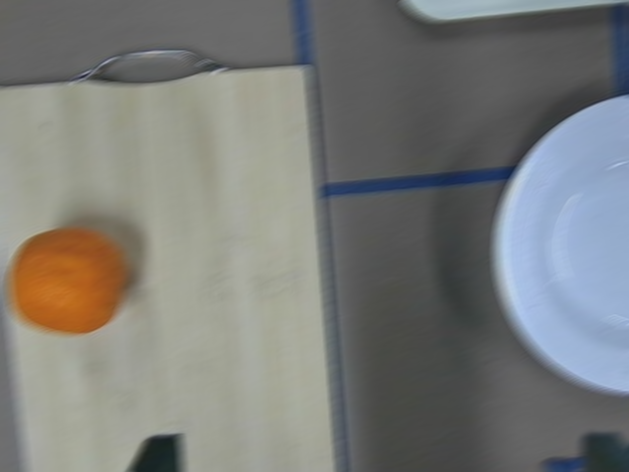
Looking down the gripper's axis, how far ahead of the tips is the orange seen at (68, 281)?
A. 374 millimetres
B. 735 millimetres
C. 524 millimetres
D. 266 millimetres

D. 266 millimetres

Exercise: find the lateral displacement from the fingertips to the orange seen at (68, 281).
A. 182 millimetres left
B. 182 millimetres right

A. 182 millimetres left

